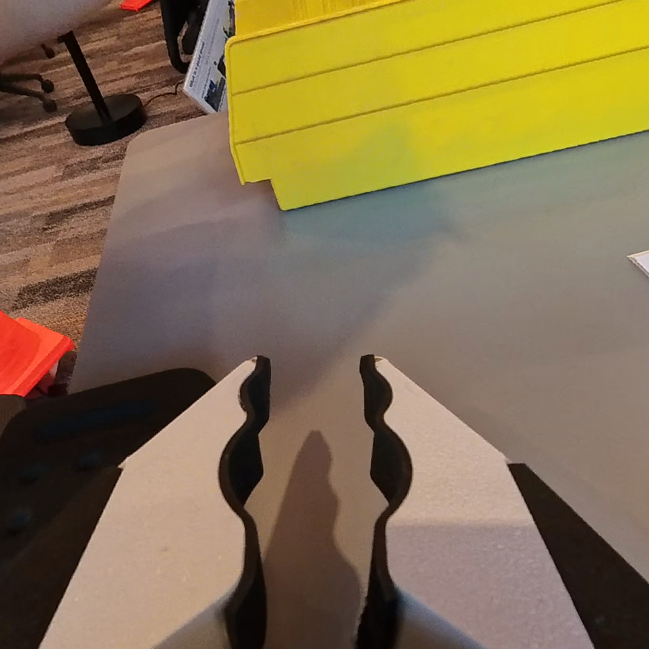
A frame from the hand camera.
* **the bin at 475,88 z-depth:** 31 cm
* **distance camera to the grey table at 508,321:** 24 cm
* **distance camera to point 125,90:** 310 cm
